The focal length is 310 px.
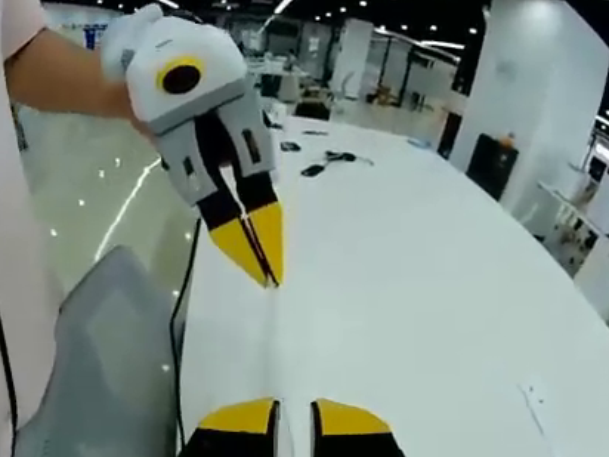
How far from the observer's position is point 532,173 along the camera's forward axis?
2187 millimetres

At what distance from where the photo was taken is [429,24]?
15.621 feet

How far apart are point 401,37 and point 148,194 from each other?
5.716 metres

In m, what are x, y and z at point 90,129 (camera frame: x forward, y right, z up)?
(3.769, -3.205, 1.575)

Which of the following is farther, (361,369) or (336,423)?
(361,369)

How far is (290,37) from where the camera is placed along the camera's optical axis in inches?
219.15

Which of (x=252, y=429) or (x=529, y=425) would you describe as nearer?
(x=252, y=429)

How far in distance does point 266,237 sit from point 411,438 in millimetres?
355

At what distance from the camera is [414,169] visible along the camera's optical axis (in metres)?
1.289

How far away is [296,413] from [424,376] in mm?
217

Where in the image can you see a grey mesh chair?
(90,388)

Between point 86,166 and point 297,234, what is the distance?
3.271m

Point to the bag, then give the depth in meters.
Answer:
(277, 343), 0.444 meters

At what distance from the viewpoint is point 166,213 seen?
2369mm

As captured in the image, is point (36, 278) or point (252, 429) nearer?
point (252, 429)

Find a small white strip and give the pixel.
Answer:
(552,441)

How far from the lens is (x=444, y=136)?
3.355 meters

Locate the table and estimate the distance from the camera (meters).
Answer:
[408,284], 0.619 meters

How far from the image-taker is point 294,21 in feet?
17.730

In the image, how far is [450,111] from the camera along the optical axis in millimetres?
3252

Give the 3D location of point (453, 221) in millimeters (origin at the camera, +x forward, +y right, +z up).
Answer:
(934, 481, 30)
